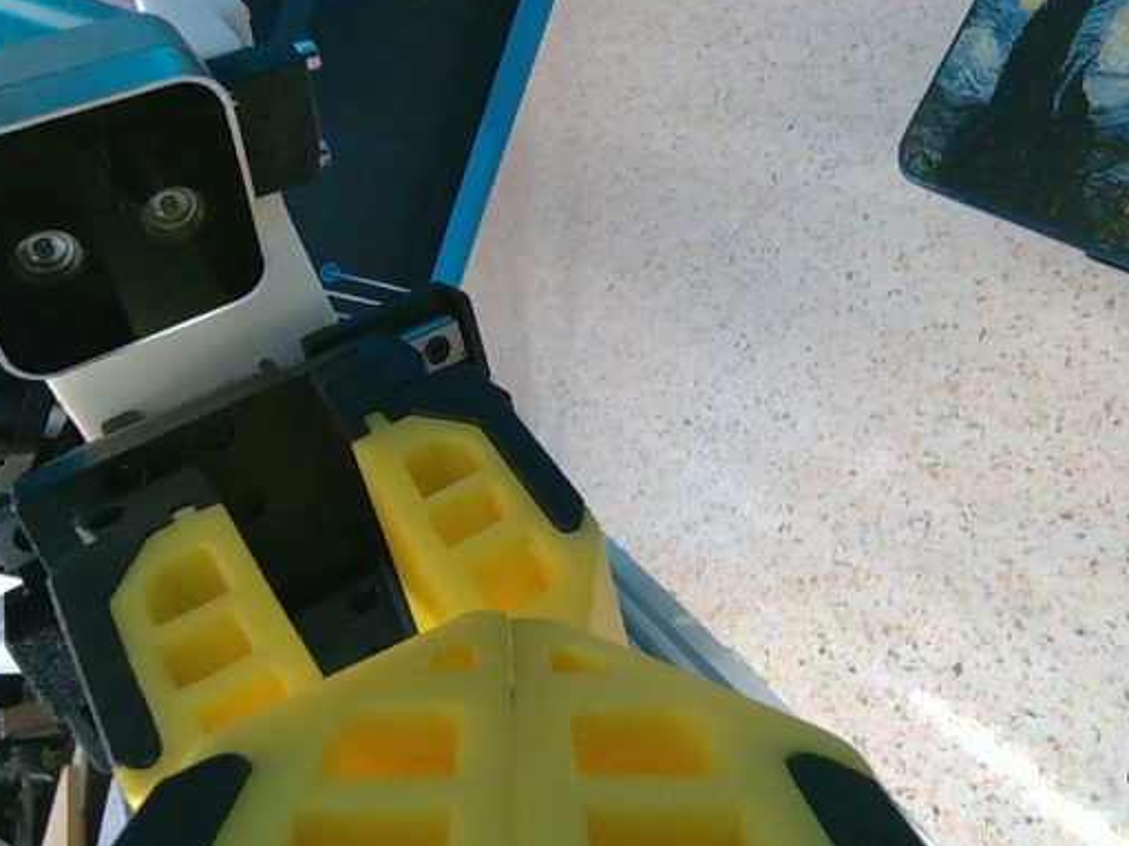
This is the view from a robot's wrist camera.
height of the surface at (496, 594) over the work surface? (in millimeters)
around 273 mm
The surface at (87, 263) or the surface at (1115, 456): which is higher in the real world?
the surface at (87, 263)
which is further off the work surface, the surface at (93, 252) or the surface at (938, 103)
the surface at (93, 252)
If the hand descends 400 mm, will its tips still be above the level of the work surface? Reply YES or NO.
NO
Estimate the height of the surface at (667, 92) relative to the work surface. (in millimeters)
around 0 mm
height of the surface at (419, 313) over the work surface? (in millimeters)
around 266 mm
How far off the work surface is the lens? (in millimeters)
around 339 mm
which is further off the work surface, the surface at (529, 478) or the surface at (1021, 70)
the surface at (529, 478)
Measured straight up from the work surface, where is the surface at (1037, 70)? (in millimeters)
around 75 mm
